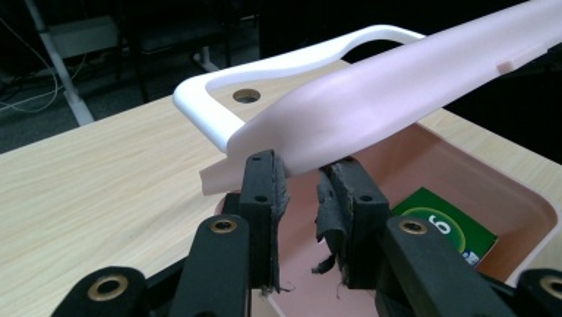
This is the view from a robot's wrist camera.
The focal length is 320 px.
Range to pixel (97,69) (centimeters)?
Its depth is about 185.3 centimeters.
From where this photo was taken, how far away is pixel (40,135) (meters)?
I'd say 1.431 meters.
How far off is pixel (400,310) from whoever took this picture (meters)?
Maybe 0.070 meters.
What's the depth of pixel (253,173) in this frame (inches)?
Roughly 3.5 inches from the viewpoint.
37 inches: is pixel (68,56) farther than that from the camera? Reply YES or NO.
YES
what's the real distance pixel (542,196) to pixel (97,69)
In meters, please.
Best guess: 2.136 meters.
